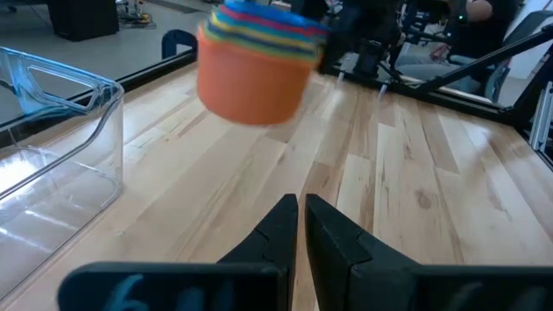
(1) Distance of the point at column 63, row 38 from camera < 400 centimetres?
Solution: Yes.
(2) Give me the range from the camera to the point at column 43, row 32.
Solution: Its depth is about 281.5 centimetres.
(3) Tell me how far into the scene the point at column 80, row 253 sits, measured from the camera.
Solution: Its depth is about 22.9 centimetres.
